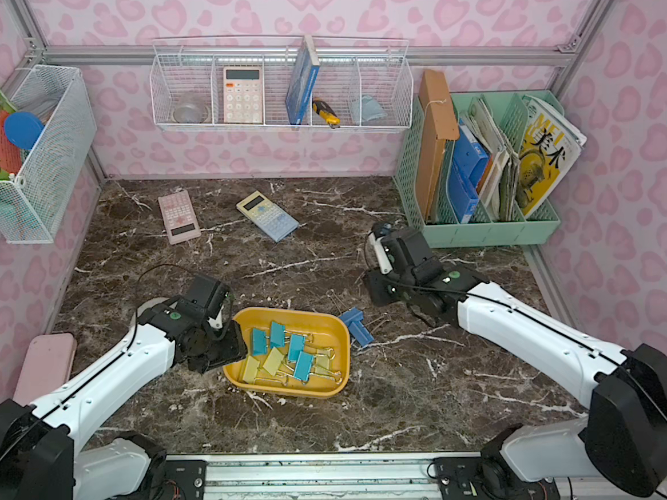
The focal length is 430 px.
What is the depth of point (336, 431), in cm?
80.6
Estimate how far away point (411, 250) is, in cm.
65.4
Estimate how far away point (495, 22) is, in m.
0.94
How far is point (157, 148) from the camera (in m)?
1.21
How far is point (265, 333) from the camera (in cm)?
92.0
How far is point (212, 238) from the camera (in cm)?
110.0
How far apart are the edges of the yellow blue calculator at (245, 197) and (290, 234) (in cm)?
17.2
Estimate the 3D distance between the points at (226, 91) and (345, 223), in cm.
45.0
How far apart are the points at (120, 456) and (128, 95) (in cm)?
80.6
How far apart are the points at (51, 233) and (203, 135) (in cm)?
48.4
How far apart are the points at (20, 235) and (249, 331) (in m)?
0.48
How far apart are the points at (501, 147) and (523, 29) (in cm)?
27.5
